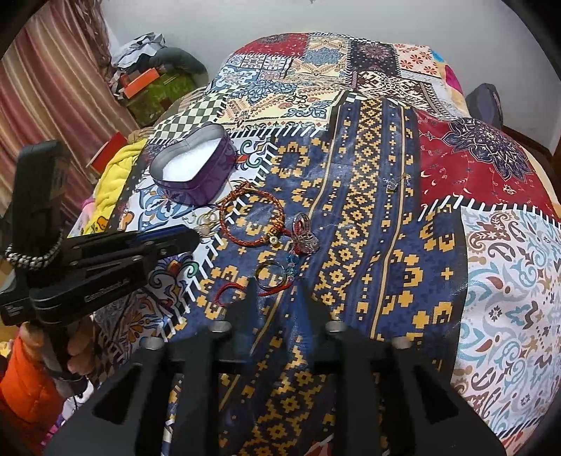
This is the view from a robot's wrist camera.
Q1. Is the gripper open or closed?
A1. It looks open.

Q2. Say the depth of the surface at (215, 255).
A2. 6.7 inches

Q3. Any idea how far the surface at (297, 275) is from the spot seen at (307, 240)?
A3. 1.1 inches

Q4. Estimate how far from the lens the surface at (297, 275) is.
A4. 5.8 inches

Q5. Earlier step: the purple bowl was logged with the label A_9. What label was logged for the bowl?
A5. The bowl was logged with the label A_9.

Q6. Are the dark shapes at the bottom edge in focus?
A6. No, they're blurry.

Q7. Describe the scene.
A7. A bed or similar surface is covered with a busy patchwork-print cloth, with a purple bowl and some small jewellery-like items lying on it. A hand in an orange sleeve holds a black gripper-like device at the left, and dark blurry fingers show at the bottom edge. Curtains and a pile of assorted things are in the background.

Q8. How much distance separates the camera from the spot seen at (307, 240)?
A8. 6.3 inches

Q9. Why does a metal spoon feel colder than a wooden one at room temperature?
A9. Metal conducts heat away from your hand faster than wood does.

